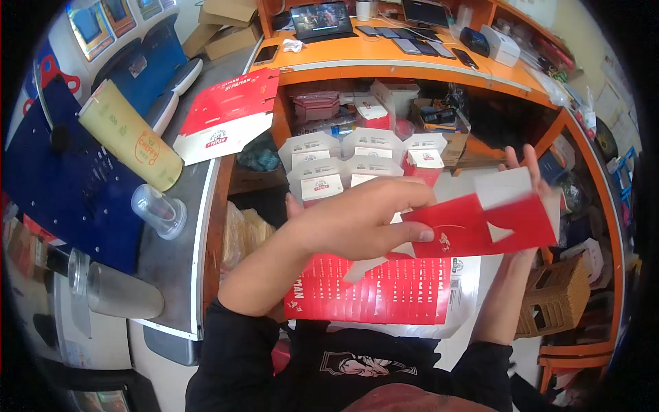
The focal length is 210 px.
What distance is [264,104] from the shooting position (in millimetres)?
487

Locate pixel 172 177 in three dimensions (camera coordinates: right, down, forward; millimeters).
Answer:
(-363, -65, 407)

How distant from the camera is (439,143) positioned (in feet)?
3.012

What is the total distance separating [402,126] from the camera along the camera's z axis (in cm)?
113.2

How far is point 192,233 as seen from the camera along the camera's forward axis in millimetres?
355

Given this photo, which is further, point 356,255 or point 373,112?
point 373,112

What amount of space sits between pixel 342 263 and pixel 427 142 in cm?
80.2

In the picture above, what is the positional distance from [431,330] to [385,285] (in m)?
0.210

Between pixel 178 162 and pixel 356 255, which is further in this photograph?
pixel 178 162

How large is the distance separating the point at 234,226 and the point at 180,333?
29.9cm

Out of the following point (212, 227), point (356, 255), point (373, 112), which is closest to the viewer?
point (356, 255)

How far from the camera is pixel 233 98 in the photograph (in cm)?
52.9

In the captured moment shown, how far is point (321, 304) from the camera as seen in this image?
0.411 metres

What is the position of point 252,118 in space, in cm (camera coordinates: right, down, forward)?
(-17.8, -21.0, 46.9)

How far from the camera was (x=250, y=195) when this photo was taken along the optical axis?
1.483 meters

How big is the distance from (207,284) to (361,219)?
0.337 m

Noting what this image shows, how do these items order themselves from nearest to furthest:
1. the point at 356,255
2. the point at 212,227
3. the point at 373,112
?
the point at 356,255, the point at 212,227, the point at 373,112

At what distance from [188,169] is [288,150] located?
584mm

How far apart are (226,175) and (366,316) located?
1.489 feet

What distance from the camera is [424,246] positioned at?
0.714 ft

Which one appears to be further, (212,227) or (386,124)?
(386,124)

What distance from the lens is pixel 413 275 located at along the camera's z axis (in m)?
0.378

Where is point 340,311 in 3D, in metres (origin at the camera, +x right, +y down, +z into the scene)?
(0.032, 0.220, 0.398)
